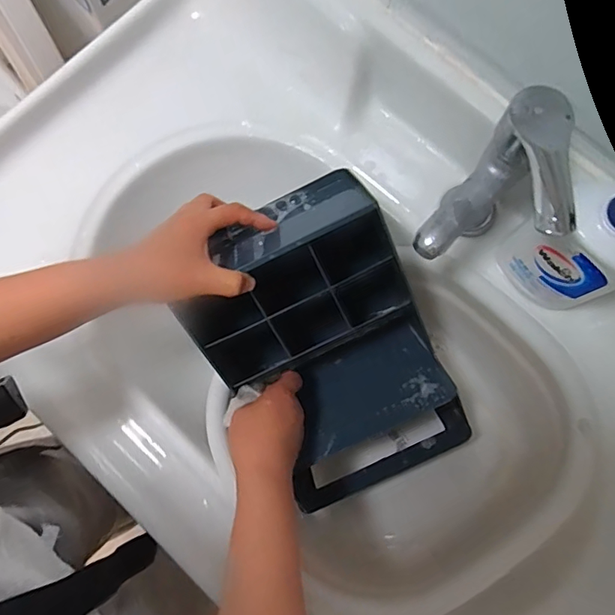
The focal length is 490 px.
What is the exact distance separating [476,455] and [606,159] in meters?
0.299

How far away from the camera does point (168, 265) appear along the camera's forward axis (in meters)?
0.351

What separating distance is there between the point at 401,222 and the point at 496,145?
146 millimetres

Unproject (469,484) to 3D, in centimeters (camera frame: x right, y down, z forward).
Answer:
(16.0, 17.4, 48.0)

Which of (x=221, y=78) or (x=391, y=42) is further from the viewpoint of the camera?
(x=221, y=78)

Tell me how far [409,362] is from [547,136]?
225 millimetres

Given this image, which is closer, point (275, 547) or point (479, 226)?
point (275, 547)

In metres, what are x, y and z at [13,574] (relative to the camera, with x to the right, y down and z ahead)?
(-0.188, 0.171, 0.312)

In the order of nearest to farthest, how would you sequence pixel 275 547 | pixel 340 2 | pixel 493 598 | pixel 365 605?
pixel 275 547 → pixel 365 605 → pixel 493 598 → pixel 340 2

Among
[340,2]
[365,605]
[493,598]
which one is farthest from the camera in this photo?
[340,2]

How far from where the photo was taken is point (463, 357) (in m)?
0.530

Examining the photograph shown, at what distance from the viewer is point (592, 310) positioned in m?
0.476

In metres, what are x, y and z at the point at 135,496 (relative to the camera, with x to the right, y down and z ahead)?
(-0.154, 0.169, 0.436)

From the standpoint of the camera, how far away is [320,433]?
443 millimetres

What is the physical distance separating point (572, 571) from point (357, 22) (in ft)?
1.847

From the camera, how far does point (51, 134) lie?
49.8cm

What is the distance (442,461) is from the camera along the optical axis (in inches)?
19.99

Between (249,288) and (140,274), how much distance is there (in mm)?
81

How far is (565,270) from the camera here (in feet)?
1.337

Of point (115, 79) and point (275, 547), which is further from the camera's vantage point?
point (115, 79)

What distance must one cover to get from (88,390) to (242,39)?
393mm

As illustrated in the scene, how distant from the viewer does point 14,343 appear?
1.064 feet

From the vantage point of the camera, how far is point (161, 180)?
0.523m
